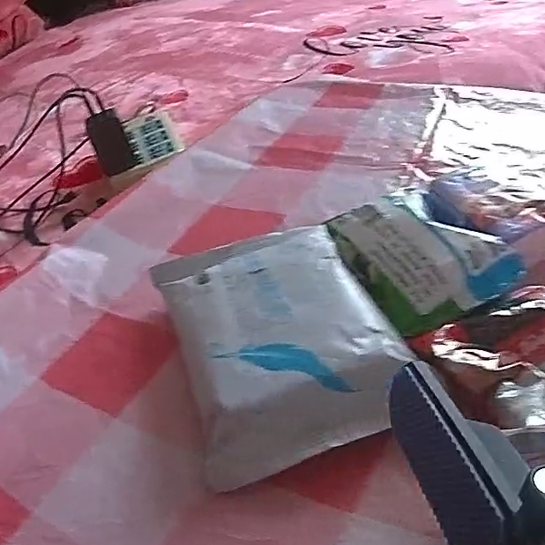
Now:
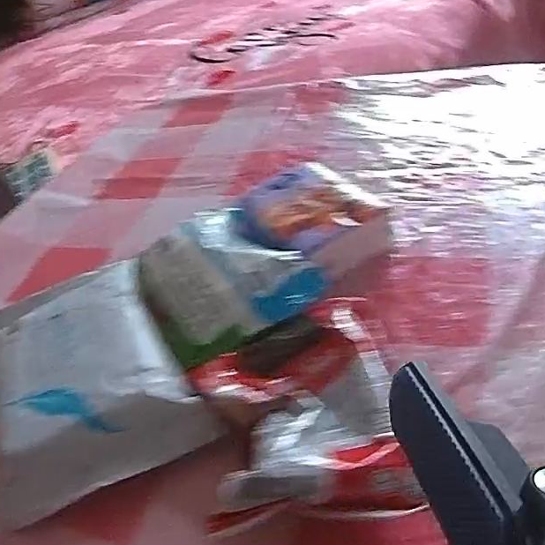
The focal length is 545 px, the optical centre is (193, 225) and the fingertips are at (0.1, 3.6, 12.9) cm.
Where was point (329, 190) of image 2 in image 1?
[516, 187]
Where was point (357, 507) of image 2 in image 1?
out of view
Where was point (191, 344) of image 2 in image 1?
[411, 312]
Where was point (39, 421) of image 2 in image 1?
[260, 376]
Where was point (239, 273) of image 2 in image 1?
[457, 250]
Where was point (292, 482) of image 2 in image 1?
out of view
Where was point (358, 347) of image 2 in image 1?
out of view
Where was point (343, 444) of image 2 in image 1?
out of view
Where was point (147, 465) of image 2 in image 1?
[381, 426]
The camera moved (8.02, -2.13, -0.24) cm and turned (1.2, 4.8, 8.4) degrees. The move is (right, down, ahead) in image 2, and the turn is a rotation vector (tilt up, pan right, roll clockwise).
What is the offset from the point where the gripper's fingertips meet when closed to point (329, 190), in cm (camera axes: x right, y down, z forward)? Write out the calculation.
Same point in image 1: (516, 187)
Lens distortion: too large to triangulate
Estimated depth ≈ 27.5 cm
Right of the camera = (x − centre x) × depth ÷ focal length = (329 − 193) × 27.5 ÷ 545 = 6.9 cm
Down from the camera = (y − centre y) × depth ÷ focal length = (190 − 225) × 27.5 ÷ 545 = -1.8 cm
Offset = (right, down, depth) − fingertips = (6.9, -1.8, 27.5) − (0.1, 3.6, 12.9) = (6.8, -5.4, 14.6) cm
Between the fingers? no
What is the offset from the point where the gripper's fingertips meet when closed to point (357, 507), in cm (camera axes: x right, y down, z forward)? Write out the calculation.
Same point in image 1: out of view, so can't triangulate
Estimated depth ≈ 13.5 cm
Right of the camera ≈ 4.7 cm
Down from the camera ≈ 8.0 cm
Offset = (right, down, depth) − fingertips = (4.7, 8.0, 13.5) − (0.1, 3.6, 12.9) = (4.6, 4.4, 0.6) cm
Between the fingers? no
